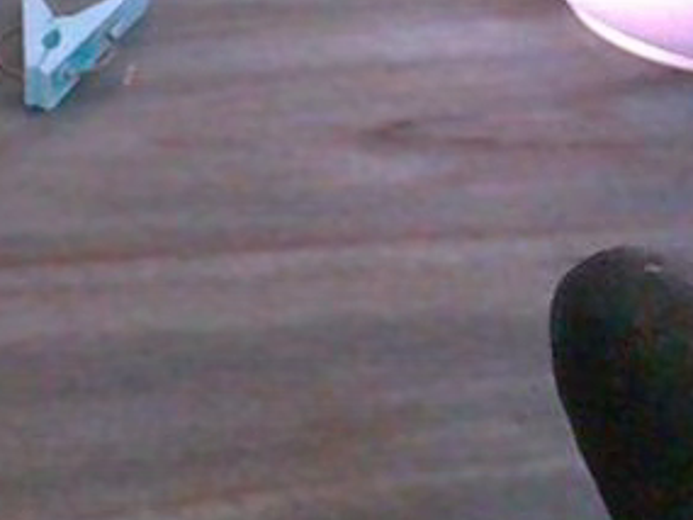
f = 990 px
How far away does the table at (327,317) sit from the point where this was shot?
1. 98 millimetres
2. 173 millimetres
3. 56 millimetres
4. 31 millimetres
2

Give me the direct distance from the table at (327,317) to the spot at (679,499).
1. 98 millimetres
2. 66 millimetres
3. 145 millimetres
1

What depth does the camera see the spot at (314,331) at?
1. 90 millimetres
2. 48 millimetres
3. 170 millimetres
3

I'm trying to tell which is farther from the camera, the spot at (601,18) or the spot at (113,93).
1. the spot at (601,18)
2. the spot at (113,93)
1

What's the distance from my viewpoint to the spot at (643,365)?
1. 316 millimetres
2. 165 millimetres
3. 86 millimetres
3

